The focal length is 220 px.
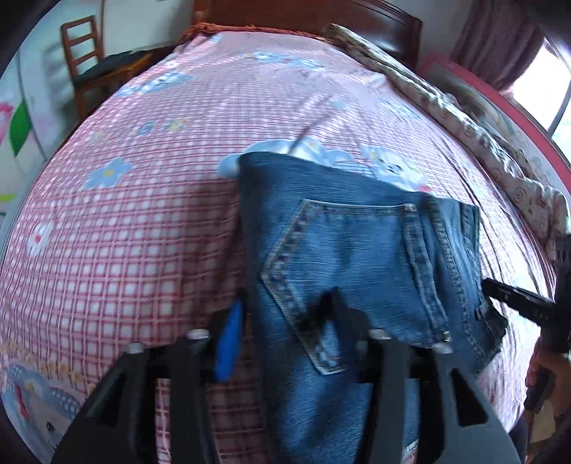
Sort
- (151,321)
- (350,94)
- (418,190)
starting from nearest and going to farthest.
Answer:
(151,321), (418,190), (350,94)

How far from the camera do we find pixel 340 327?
3.53 inches

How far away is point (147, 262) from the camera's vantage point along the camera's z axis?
14.0 centimetres

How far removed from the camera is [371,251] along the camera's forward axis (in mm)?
145

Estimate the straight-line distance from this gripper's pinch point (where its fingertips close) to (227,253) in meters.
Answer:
0.056

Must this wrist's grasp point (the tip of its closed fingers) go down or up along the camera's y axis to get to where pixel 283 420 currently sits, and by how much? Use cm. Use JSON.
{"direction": "down", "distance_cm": 5.3}

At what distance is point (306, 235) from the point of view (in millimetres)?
130

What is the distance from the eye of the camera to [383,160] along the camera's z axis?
0.282 m

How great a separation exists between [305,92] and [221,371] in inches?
18.87

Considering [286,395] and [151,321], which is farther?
[151,321]

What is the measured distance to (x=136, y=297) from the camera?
124 mm

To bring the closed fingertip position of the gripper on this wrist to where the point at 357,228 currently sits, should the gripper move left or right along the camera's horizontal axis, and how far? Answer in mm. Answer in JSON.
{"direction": "right", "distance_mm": 51}

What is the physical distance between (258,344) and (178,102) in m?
0.377

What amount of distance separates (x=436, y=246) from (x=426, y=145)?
1.214ft

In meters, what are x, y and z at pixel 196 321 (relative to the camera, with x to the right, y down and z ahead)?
(-0.057, 0.053, 0.127)

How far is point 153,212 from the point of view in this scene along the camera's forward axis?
0.164 meters

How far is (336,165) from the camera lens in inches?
9.72

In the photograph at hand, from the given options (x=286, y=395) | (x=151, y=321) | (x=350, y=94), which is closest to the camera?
(x=286, y=395)

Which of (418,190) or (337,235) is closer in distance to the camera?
(337,235)

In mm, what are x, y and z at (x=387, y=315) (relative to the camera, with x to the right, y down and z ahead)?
(65, 48, 123)

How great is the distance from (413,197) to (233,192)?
0.172 meters

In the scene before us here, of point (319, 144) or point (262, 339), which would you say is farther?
point (319, 144)

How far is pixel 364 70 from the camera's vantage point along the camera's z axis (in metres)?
0.686

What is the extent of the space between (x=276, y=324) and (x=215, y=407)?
71 millimetres

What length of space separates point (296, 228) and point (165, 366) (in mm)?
99

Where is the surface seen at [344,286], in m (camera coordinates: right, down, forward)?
(0.035, 0.028, 0.125)

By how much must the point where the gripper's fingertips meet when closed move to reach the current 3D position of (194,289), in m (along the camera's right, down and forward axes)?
(-0.062, -0.001, 0.008)
